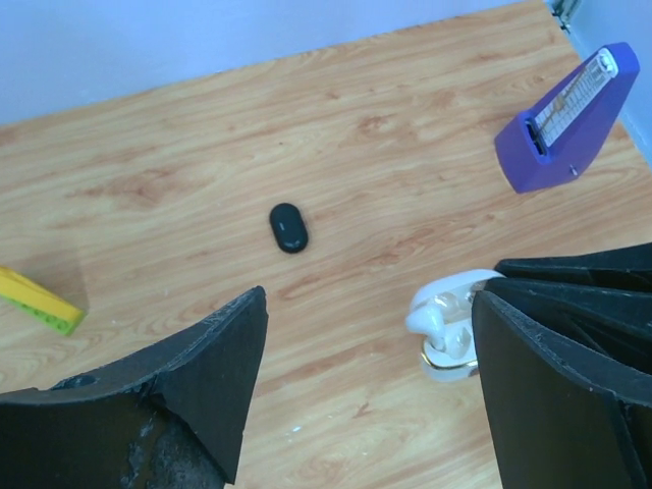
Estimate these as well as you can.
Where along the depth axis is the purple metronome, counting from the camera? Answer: The camera is 0.538 m from the purple metronome.
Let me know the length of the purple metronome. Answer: Roughly 0.198 m at its longest.
